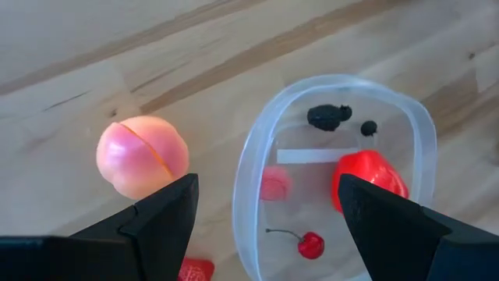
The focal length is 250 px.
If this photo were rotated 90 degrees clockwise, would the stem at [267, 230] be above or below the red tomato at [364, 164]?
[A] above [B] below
[A]
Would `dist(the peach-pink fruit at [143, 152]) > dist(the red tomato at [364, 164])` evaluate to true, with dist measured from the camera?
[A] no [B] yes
[A]
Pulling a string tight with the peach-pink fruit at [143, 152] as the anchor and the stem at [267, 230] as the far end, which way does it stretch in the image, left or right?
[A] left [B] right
[B]
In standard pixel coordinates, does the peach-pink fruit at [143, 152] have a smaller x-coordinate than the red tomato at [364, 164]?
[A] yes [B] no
[A]
